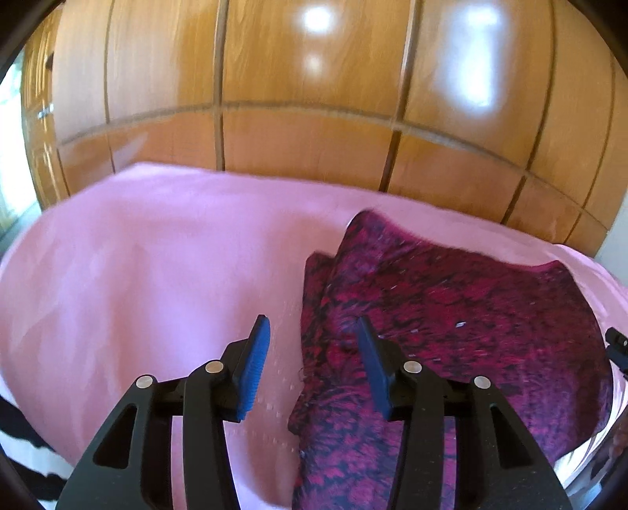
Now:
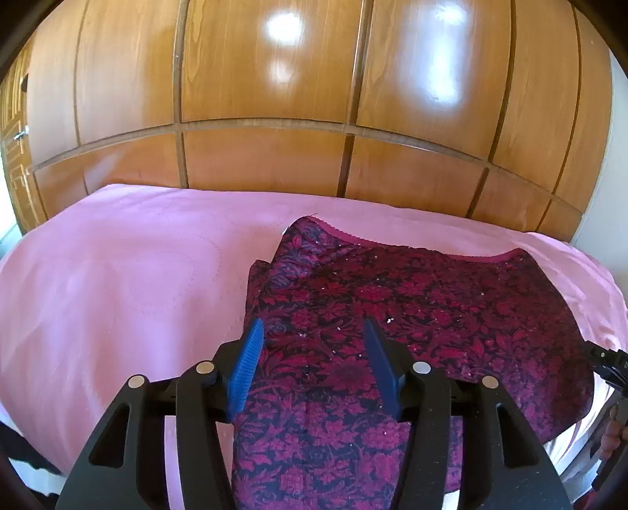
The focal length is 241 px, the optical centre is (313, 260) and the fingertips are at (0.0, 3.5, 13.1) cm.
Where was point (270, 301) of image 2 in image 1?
[343, 298]
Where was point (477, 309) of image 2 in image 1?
[529, 318]
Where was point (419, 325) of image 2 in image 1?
[485, 331]
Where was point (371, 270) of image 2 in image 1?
[437, 270]
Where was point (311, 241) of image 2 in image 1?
[376, 237]
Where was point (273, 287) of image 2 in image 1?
[344, 283]
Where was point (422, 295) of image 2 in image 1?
[485, 300]
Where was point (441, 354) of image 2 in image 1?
[505, 360]
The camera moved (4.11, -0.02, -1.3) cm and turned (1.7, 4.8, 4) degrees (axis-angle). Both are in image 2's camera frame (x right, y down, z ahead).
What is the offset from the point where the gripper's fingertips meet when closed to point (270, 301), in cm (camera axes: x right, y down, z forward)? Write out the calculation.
Same point in image 1: (343, 298)
Lens distortion: small
With the camera's turn undone = (343, 298) rotated by (-1.7, -4.8, -4) degrees = (326, 304)
Parallax in x = 326 - 270 = 56 px
Pixels from centre = 326 - 313 = 13 px
Depth = (focal length * move right - pixels from centre * move ahead) / parallax = (241 * 4.11 - 13 * (-1.3)) / 56 = (990.51 - (-16.9)) / 56 = 1007.41 / 56 = 18.0 cm
Right of the camera = (x - centre x) * depth / focal length = (270 - 313) * 18.0 / 241 = -3.2 cm
Down from the camera = (y - centre y) * depth / focal length = (301 - 260) * 18.0 / 241 = 3.1 cm
From the fingertips = (right, down, depth) - fingertips = (-3.2, 3.1, 18.0) - (0.0, 3.5, 13.1) = (-3.2, -0.4, 4.9) cm
Between the fingers? no
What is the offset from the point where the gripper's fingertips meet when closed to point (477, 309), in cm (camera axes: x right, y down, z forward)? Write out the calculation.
Same point in image 1: (529, 318)
Lens distortion: too large to triangulate
Depth ≈ 17.8 cm
Right of the camera ≈ 14.8 cm
Down from the camera ≈ 4.5 cm
From the fingertips = (right, down, depth) - fingertips = (14.8, 4.5, 17.8) - (0.0, 3.5, 13.1) = (14.8, 1.0, 4.7) cm
Between the fingers? no
